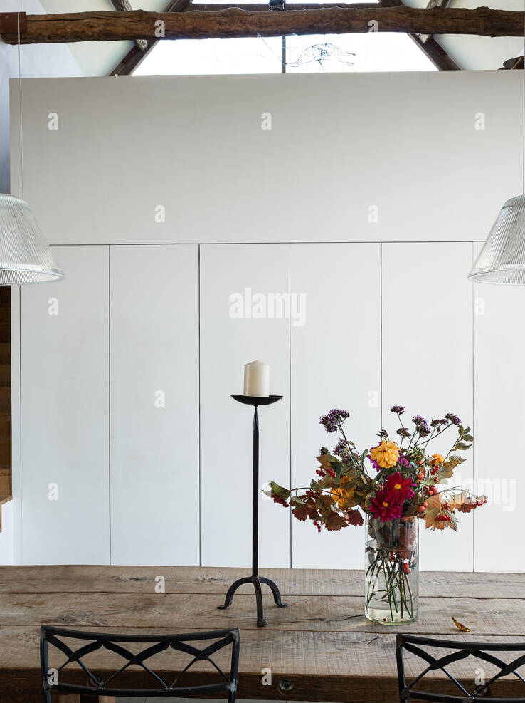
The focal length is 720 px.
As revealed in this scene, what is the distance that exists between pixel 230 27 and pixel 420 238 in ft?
7.37

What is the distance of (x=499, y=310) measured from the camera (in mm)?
3851

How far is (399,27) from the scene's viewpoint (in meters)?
4.95

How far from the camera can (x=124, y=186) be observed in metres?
3.95

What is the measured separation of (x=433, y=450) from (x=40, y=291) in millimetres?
2305

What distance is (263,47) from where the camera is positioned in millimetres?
6610

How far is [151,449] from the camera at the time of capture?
3.93m

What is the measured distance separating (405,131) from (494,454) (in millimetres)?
1808

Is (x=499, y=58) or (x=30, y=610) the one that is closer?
(x=30, y=610)

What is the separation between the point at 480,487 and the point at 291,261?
5.19 ft

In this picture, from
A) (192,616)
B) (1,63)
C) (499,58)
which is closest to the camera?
(192,616)

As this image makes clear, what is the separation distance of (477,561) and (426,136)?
2.31 meters

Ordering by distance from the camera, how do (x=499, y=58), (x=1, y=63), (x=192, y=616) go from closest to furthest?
(x=192, y=616)
(x=1, y=63)
(x=499, y=58)

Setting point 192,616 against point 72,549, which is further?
point 72,549

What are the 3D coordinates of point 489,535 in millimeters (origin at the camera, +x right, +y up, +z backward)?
(1215, -987, -3860)

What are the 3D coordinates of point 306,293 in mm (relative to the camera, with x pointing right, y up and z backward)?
(242, 314, -3902)

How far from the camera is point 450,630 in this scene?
5.56 ft

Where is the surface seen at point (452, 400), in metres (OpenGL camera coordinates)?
(1.02, -0.26, -3.86)

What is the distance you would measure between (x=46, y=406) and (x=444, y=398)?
2.16 m

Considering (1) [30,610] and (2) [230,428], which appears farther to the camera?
(2) [230,428]

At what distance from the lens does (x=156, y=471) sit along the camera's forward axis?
393cm

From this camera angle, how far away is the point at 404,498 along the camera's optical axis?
5.41ft

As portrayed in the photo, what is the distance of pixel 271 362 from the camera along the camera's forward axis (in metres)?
3.96
